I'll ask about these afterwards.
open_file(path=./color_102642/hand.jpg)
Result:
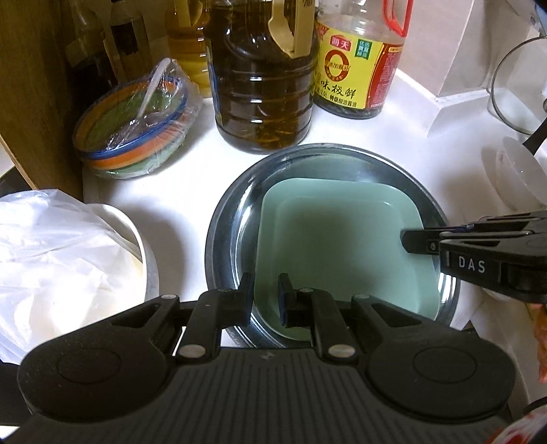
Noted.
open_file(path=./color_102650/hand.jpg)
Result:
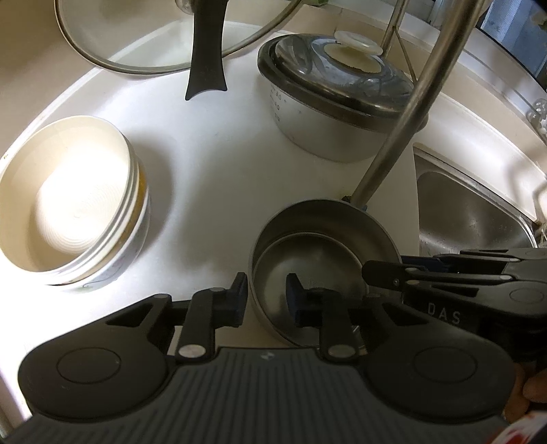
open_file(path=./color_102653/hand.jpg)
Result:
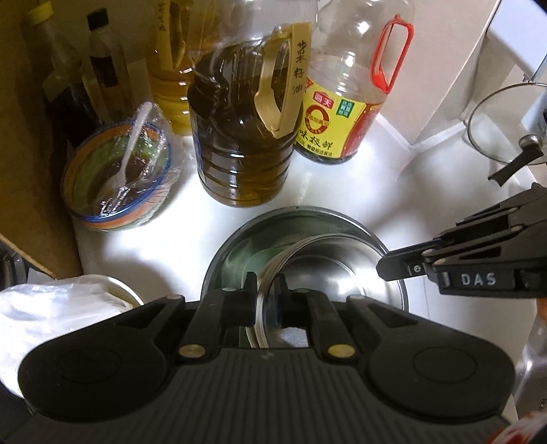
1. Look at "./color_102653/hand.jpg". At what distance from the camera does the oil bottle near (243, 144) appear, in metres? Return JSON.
{"estimate_m": 0.208}
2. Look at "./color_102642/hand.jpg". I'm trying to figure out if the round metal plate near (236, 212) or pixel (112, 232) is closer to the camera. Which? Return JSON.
{"estimate": "pixel (112, 232)"}
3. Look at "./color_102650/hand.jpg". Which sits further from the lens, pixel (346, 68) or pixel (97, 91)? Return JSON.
{"estimate": "pixel (97, 91)"}
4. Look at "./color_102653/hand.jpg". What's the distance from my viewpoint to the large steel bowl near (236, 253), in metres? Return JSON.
{"estimate_m": 0.245}
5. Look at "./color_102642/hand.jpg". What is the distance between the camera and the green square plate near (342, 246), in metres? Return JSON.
{"estimate_m": 0.196}
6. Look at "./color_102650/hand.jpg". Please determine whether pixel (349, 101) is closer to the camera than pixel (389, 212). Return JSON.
{"estimate": true}
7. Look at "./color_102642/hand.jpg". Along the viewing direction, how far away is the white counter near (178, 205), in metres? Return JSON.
{"estimate_m": 0.238}
